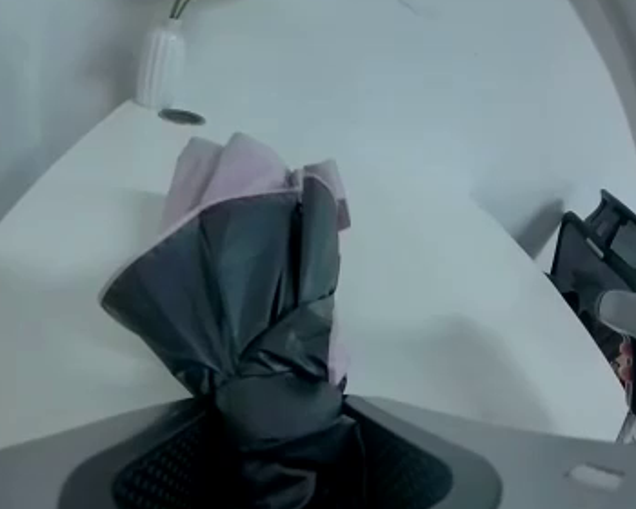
[request] how far is point <449, 269> from the folded umbrella near <251, 280> in real life
[centimeters] Digits only.
[reply] 27.3
[request] how far is point <318, 73> from point <139, 269> in real life
[centimeters] Digits only.
[reply] 46.1
[request] how far is point <387, 389> from point <304, 259> in real life
[centimeters] Digits only.
[reply] 10.3
[request] how far is point <128, 333> from point <446, 82> in real life
[centimeters] Digits only.
[reply] 63.6
[request] Looking at this photo, is point <387, 389> farther from the camera than the folded umbrella near <251, 280>? Write 1 for yes and 0 for no.
[reply] 1
[request] Quick one: depth of point <304, 259>, in centimeters? Digits only.
[reply] 10.7
[request] Point <139, 269> or point <446, 82>, which one's closer?
[reply] point <139, 269>
[request] What's the camera's distance to point <128, 333>, in centimeters? Digits only.
[reply] 10.9
